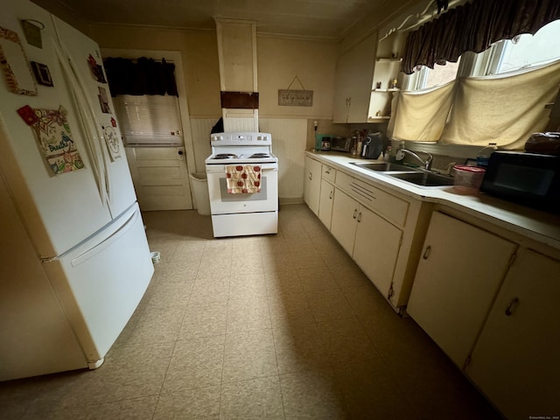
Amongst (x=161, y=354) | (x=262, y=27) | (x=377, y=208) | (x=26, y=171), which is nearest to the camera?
(x=26, y=171)

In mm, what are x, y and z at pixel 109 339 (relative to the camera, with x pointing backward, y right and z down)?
(-1214, -957, 725)

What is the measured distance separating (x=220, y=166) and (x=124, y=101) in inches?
68.9

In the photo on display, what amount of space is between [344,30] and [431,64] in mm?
1451

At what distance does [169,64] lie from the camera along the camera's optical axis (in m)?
2.69

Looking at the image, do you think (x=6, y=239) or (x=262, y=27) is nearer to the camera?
(x=6, y=239)

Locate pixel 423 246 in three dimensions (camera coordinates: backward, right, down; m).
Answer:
(-1.24, 0.82, 0.21)

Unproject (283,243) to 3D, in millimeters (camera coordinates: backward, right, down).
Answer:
(-2420, 34, 377)

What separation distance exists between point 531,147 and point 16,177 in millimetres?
2222

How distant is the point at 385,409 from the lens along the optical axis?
3.31 ft

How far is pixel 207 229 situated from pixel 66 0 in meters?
2.60

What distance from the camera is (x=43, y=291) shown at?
967mm

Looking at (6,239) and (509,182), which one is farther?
(509,182)

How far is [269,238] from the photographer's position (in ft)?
8.30

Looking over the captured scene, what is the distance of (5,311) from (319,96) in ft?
11.4

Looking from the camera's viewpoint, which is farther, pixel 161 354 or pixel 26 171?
pixel 161 354

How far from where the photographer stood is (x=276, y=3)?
208 cm

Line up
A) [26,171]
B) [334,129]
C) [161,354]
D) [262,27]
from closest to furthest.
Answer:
[26,171] < [161,354] < [262,27] < [334,129]

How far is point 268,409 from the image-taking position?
1.01m

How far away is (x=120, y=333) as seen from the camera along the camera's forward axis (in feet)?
4.47

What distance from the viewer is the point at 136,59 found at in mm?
2641

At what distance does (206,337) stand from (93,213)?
959mm

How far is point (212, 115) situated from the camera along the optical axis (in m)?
3.00
